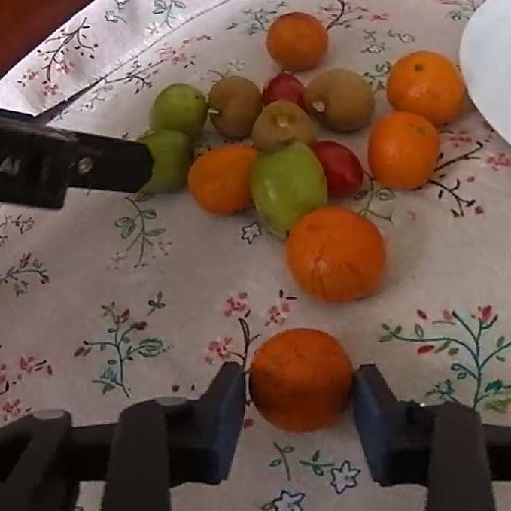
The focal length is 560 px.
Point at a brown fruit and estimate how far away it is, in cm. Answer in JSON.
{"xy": [339, 97], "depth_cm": 23.3}
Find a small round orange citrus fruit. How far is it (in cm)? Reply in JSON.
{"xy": [302, 375], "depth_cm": 13.1}
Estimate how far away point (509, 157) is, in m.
0.213
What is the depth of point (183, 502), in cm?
16.4
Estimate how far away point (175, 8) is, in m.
0.362
